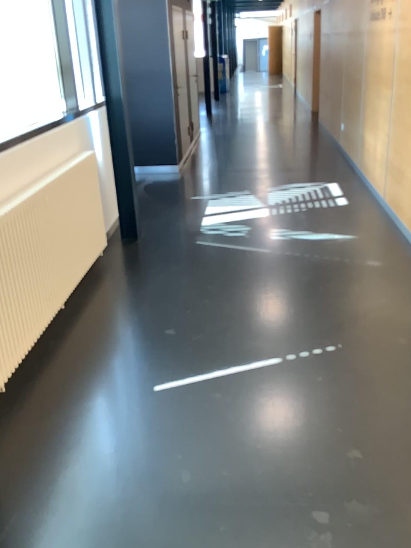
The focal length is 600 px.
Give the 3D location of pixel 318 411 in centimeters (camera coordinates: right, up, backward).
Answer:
(51, -62, -268)

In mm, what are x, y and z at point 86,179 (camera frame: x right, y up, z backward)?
(-860, 682, -4344)

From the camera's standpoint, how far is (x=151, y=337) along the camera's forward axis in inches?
135

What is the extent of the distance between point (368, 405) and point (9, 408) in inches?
65.9

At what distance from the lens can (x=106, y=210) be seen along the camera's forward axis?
16.0 ft

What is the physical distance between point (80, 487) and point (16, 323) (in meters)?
1.02

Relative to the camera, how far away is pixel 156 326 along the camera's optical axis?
11.7 feet

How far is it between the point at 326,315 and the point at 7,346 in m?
1.84

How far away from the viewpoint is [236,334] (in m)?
3.42

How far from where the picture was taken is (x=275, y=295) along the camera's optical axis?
3918 mm

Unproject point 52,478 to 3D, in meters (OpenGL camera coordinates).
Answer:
(-0.60, -0.81, -2.33)

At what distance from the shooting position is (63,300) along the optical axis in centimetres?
385

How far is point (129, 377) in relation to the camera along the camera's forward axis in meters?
3.04

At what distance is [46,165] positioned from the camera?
147 inches

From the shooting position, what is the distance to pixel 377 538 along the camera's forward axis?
6.43 feet

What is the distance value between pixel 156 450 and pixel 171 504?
0.33m
